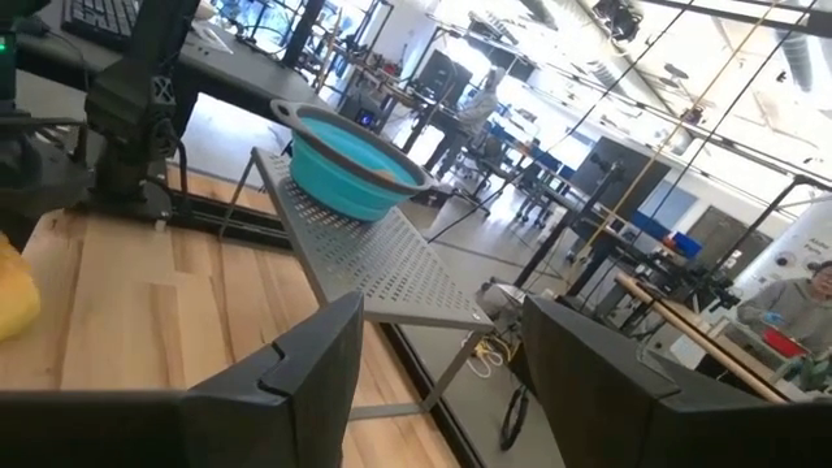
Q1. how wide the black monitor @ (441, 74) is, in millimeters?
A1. About 465 millimetres

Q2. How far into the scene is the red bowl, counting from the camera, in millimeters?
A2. About 2133 millimetres

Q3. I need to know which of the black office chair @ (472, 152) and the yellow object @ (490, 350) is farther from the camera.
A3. The black office chair

